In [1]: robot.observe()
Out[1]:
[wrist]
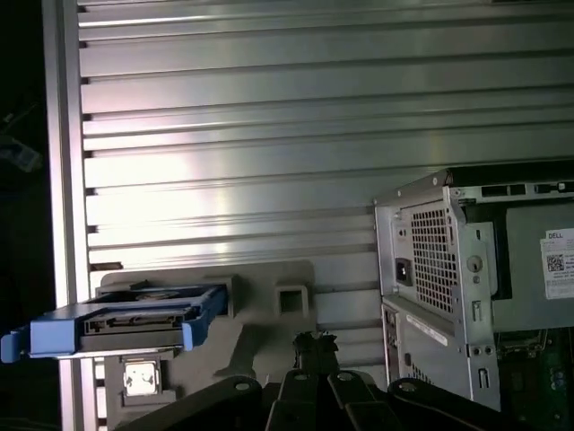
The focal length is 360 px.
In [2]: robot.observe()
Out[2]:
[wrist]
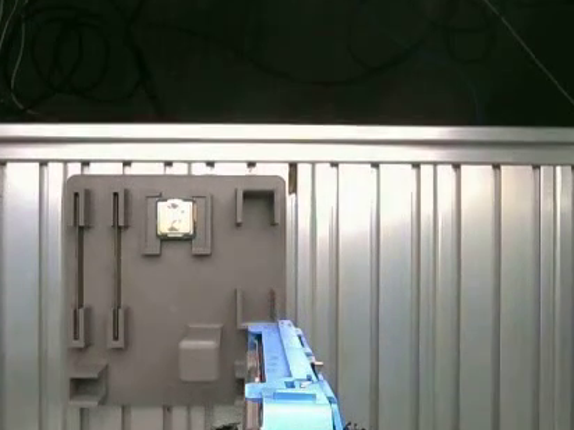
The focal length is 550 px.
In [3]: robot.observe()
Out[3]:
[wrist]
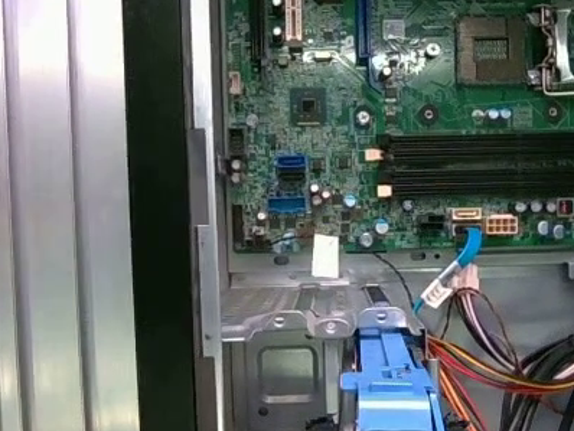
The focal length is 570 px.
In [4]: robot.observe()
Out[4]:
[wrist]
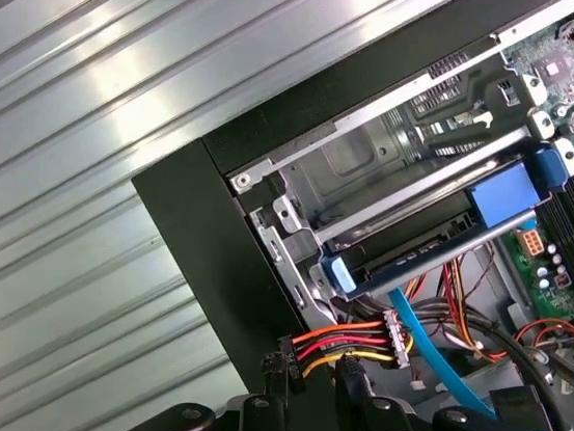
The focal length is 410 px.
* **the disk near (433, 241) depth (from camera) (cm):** 19.5
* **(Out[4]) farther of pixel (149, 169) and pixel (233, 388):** pixel (233, 388)
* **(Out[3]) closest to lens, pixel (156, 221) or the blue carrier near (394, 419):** blue carrier near (394, 419)
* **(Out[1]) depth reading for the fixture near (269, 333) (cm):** 36.2
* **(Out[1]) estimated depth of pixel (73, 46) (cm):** 37.5
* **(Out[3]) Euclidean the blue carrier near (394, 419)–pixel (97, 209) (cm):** 28.7
